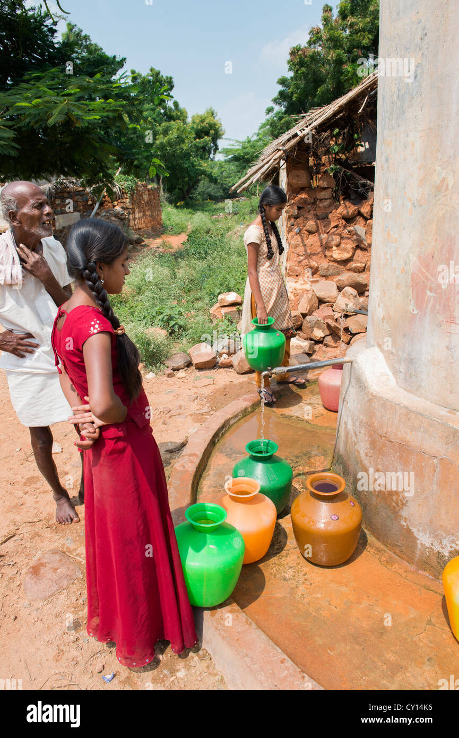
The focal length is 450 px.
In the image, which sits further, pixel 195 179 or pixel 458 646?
pixel 195 179

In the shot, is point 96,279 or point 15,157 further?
point 15,157

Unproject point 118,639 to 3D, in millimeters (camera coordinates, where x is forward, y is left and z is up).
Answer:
(1958, 487, -1181)

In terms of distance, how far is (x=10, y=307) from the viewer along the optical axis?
2.55 meters

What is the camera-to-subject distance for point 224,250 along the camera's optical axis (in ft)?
38.6

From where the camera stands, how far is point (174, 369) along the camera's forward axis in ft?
18.3

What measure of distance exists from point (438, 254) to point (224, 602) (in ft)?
6.37

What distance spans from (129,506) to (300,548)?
1.14m

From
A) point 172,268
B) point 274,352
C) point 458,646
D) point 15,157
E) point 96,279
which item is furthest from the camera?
point 172,268

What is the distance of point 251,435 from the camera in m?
3.79

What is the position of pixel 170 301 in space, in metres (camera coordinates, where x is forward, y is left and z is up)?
(7.99, 1.06, 1.20)

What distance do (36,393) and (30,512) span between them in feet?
3.02

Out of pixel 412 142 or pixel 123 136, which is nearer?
pixel 412 142

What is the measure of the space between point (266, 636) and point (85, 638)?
886 millimetres

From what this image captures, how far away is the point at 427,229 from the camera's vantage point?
2170 millimetres

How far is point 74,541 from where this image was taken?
2744 mm

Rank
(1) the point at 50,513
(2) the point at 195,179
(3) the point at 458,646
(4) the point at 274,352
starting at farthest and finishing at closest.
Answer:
(2) the point at 195,179, (4) the point at 274,352, (1) the point at 50,513, (3) the point at 458,646

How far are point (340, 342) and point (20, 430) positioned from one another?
3.71 meters

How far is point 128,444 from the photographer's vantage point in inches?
69.0

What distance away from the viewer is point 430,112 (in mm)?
2051

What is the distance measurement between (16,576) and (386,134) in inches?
124

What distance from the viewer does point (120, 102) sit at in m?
5.83

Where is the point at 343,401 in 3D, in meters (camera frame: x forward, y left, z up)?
(2.93, -0.74, -0.21)
